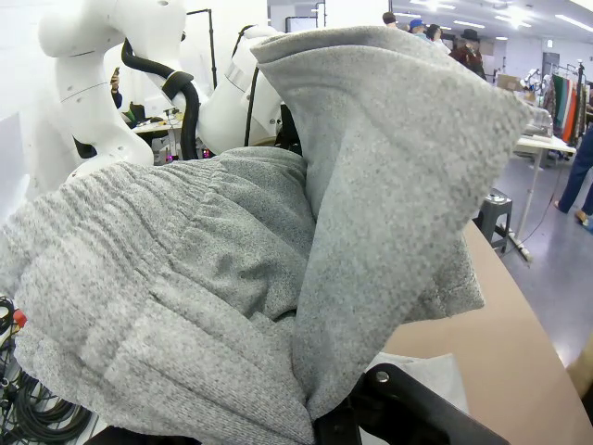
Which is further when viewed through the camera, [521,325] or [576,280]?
[576,280]

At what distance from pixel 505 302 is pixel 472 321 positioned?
95 millimetres

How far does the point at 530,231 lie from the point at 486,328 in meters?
2.368

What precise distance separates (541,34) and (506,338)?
661.5 cm

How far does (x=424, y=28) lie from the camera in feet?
10.500

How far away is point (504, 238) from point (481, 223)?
0.802ft

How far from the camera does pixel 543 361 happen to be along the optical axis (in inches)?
16.44

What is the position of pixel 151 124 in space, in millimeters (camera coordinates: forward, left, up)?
(2118, 1016, 746)

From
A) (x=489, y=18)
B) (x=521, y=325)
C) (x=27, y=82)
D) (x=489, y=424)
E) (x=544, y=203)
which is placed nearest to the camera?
(x=489, y=424)

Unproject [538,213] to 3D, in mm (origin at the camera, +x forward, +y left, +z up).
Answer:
(2508, -2182, 167)

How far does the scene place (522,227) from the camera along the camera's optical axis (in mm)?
2104

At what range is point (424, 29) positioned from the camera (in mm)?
3223

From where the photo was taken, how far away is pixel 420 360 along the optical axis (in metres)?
0.462

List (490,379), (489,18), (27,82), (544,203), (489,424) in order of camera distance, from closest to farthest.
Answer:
1. (489,424)
2. (490,379)
3. (27,82)
4. (544,203)
5. (489,18)

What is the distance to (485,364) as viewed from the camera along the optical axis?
436 millimetres

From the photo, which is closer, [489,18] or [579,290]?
[579,290]

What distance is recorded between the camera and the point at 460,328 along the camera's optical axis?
507 millimetres

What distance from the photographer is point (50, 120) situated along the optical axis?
7.883 feet

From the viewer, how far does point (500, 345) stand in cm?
46.3

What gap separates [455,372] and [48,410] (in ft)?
2.491

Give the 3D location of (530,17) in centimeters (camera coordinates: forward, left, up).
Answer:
(407.2, -416.3, 384.2)

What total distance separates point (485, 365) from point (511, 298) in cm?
18.6

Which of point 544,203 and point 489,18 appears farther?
point 489,18
